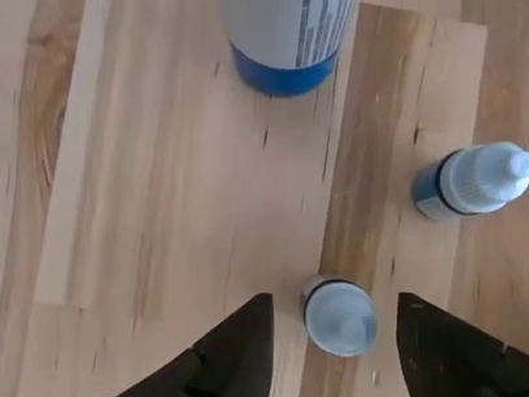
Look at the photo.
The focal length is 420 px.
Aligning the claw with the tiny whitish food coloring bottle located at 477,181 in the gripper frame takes 0.032 metres to the right and 0.033 metres up.
